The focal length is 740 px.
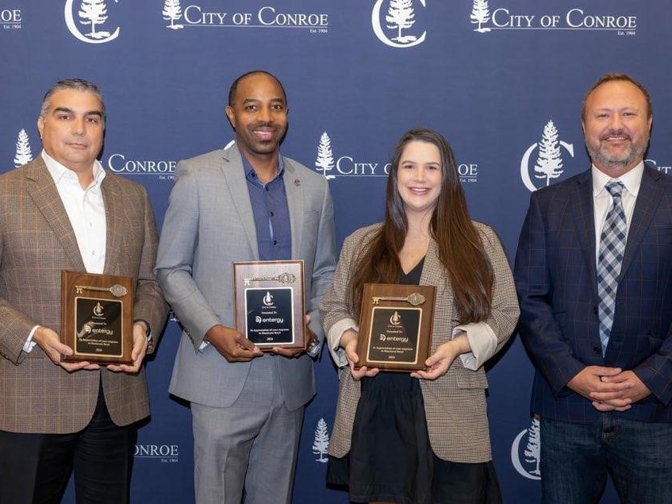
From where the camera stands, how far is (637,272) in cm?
290

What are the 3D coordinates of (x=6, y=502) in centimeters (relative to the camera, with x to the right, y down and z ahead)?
(-125, 95, 282)

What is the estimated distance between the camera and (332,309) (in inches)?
119

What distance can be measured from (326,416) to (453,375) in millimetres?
1317

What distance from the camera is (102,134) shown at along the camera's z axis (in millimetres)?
3099

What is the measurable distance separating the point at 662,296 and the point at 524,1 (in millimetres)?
1719

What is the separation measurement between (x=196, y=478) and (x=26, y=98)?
2.10m

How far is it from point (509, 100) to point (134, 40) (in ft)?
6.35

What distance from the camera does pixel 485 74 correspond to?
3.80 meters

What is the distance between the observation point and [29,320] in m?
2.82

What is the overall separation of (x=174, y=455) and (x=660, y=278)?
2.58 metres

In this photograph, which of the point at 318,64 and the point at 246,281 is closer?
the point at 246,281

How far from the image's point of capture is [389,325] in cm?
272

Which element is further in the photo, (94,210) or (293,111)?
(293,111)

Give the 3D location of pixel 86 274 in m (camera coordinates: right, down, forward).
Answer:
(-0.93, 0.08, 2.76)

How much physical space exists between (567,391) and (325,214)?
128cm

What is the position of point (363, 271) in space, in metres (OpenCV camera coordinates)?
(0.11, 0.08, 2.93)

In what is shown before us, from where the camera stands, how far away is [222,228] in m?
3.11

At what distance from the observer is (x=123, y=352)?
2816mm

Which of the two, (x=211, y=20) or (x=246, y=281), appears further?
(x=211, y=20)

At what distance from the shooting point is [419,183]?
9.61 feet
